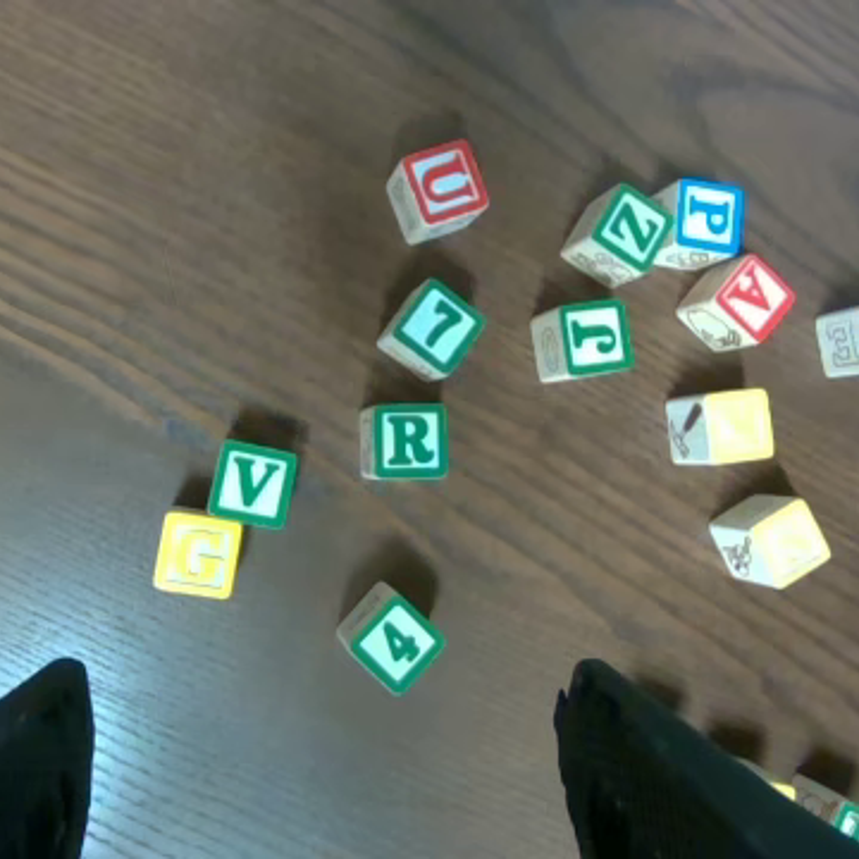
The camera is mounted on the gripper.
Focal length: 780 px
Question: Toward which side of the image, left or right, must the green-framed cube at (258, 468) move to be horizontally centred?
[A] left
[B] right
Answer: B

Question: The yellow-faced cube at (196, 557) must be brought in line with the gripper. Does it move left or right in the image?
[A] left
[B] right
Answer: B

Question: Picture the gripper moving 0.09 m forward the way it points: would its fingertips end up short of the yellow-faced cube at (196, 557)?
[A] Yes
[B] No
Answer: A

